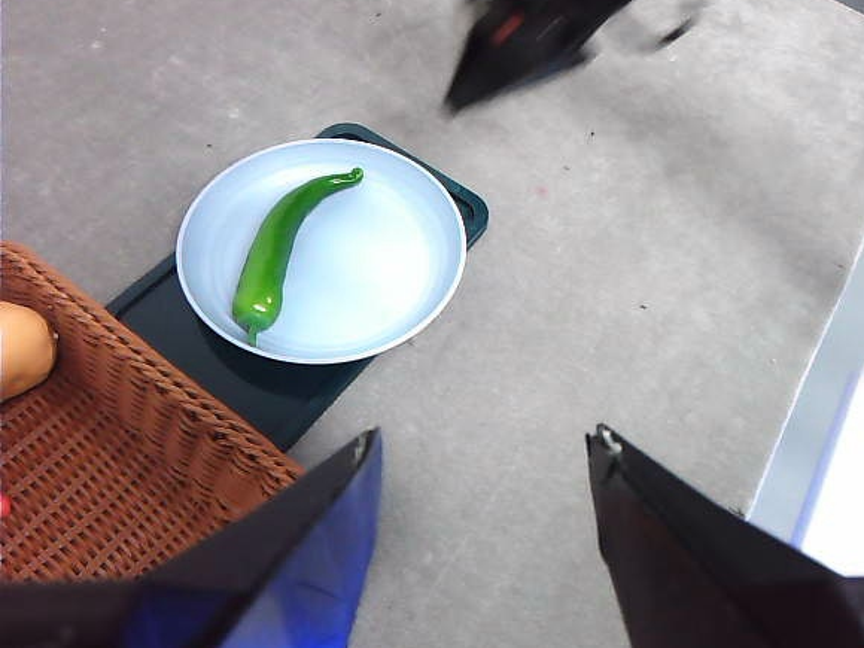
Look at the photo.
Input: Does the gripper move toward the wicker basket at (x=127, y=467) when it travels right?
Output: No.
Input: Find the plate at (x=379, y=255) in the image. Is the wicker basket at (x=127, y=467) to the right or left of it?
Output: Left.
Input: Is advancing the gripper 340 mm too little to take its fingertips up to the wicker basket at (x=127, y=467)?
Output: No.
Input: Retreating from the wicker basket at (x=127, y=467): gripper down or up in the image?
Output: Up.
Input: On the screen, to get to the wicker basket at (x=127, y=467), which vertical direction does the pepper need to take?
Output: Down.
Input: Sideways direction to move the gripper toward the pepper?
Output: Left.
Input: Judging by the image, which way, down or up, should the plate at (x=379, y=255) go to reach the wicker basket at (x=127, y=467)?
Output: Down.
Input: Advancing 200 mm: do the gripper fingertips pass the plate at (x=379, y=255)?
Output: No.
